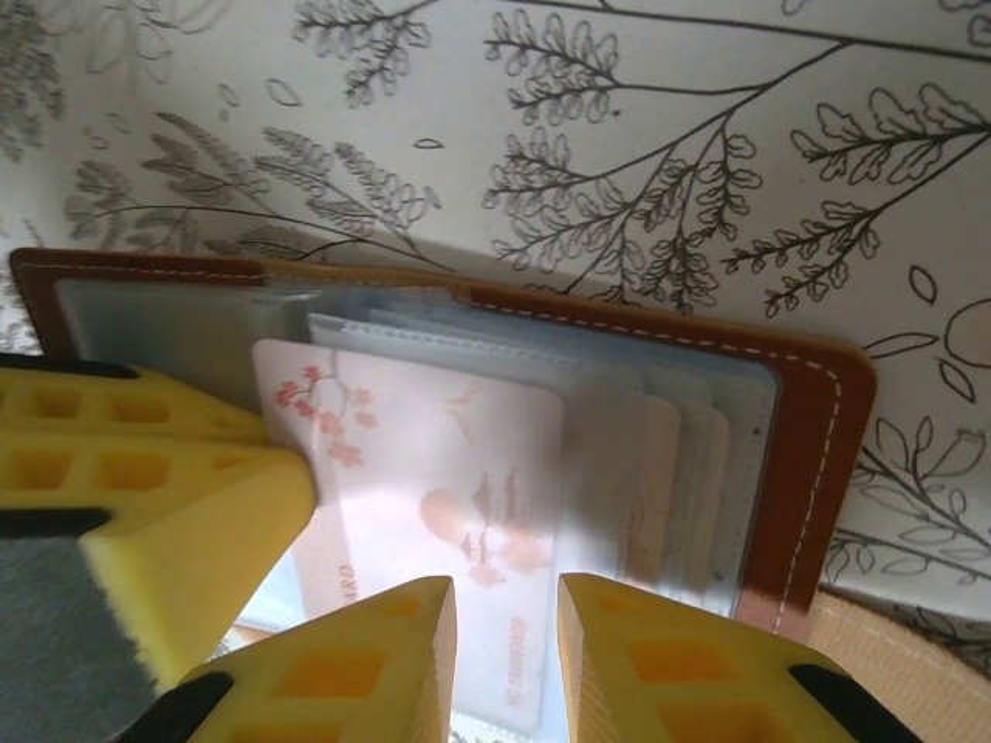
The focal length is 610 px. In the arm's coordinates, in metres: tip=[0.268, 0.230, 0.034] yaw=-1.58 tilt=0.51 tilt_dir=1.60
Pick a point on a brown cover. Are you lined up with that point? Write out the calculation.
Brown cover: pixel (827, 378)
Spot straight below the gripper: (544, 547)
Gap right in the picture ≈ 0.037 m
Gap up in the picture ≈ 0.037 m
Picture right, in the arm's axes = (cos(yaw), sin(yaw)) = (cos(-1.58), sin(-1.58)) = (-0.009, -1.000)
Picture up, in the arm's axes = (-sin(yaw), cos(yaw)) = (1.000, -0.009)
Move = gap right × picture right + gap up × picture up = 0.037 × (-0.009, -1.000) + 0.037 × (1.000, -0.009) = (0.037, -0.037) m
Target = tip + move = (0.268, 0.230) + (0.037, -0.037) = (0.305, 0.193) m
Distance to move = √(0.037² + (-0.037)²) = 0.052 m
Lined up (within 0.02 m)? 0.052 ≥ 0.02, so no
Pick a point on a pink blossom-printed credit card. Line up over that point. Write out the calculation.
Pink blossom-printed credit card: pixel (435, 463)
Spot straight below the gripper: (544, 547)
Gap right in the picture ≈ -0.019 m
Gap up in the picture ≈ 0.013 m
Picture right, in the arm's axes = (cos(yaw), sin(yaw)) = (cos(-1.58), sin(-1.58)) = (-0.009, -1.000)
Picture up, in the arm's axes = (-sin(yaw), cos(yaw)) = (1.000, -0.009)
Move = gap right × picture right + gap up × picture up = -0.019 × (-0.009, -1.000) + 0.013 × (1.000, -0.009) = (0.013, 0.019) m
Target = tip + move = (0.268, 0.230) + (0.013, 0.019) = (0.281, 0.249) m
Distance to move = √(0.013² + 0.019²) = 0.023 m
Lined up already (within 0.02 m)? 0.023 ≥ 0.02, so no
